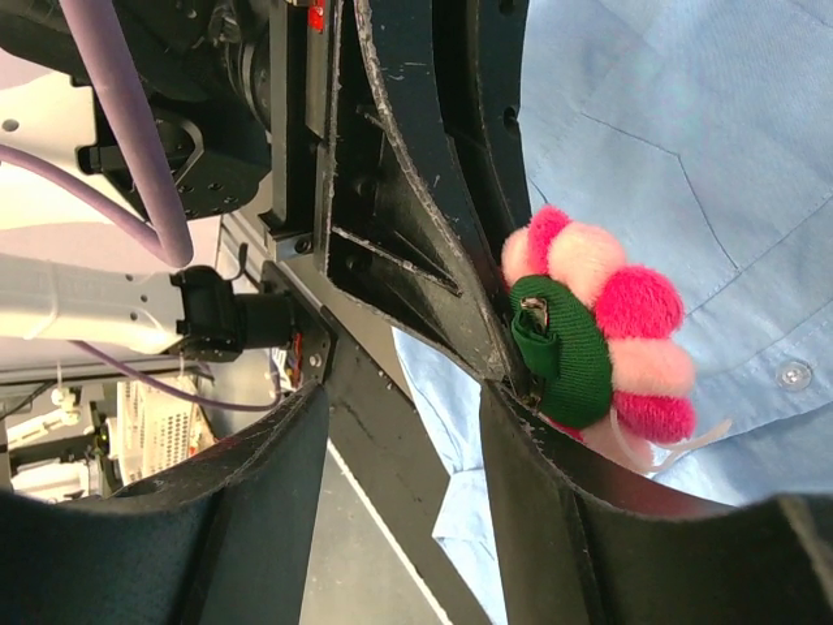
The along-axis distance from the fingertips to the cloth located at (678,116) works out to fourteen centimetres.
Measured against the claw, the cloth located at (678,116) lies right.
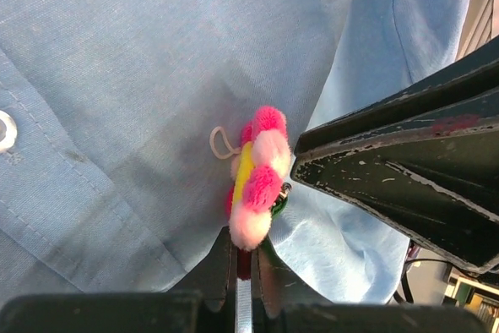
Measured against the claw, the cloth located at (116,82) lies left.
